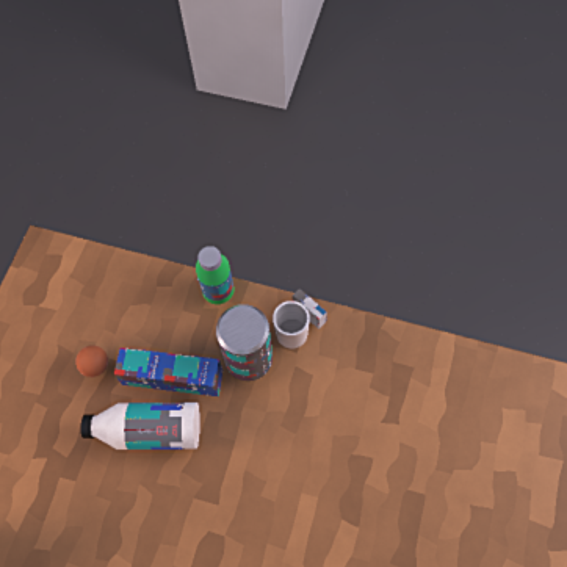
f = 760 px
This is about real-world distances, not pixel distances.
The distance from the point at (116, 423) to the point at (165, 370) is 9 cm.
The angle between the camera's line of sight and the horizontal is 67°.
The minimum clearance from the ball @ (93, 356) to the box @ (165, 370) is 2 cm.
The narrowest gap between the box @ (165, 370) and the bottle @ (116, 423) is 2 cm.
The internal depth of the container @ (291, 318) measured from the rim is 5 cm.
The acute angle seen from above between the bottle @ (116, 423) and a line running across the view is 0°.
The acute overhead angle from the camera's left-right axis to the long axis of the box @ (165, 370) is 7°.
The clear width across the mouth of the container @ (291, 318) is 4 cm.
